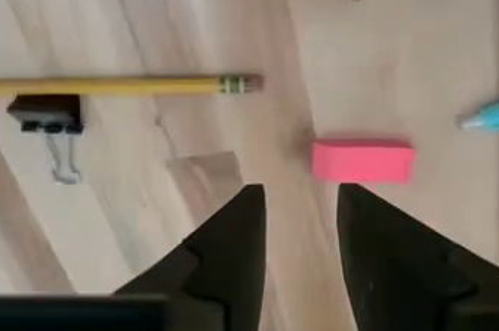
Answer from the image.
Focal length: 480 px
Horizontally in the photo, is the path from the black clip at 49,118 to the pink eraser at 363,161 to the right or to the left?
right
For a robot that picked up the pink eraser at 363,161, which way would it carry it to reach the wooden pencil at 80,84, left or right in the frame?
left
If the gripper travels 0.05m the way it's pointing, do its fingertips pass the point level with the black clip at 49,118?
no
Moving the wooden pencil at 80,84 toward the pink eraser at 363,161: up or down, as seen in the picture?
down
